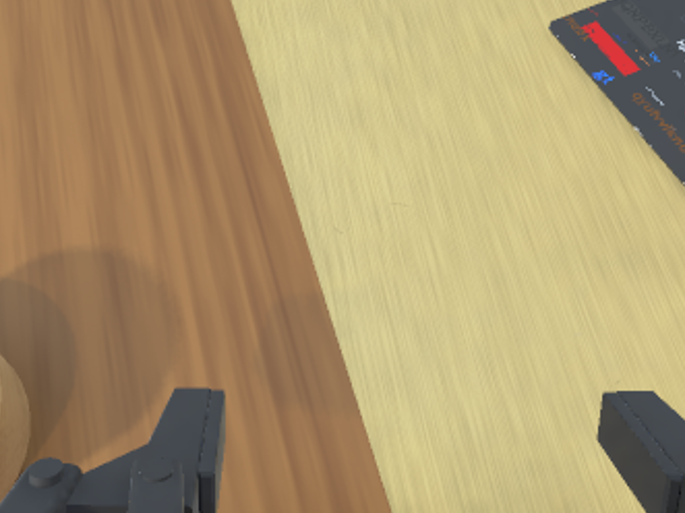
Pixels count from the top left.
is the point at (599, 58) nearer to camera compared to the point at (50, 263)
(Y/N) N
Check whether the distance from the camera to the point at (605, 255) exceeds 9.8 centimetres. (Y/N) Y
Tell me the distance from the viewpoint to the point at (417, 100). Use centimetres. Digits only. 22.8
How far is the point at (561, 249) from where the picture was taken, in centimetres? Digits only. 20.7
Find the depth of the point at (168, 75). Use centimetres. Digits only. 22.6
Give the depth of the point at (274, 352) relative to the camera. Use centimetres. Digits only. 18.8
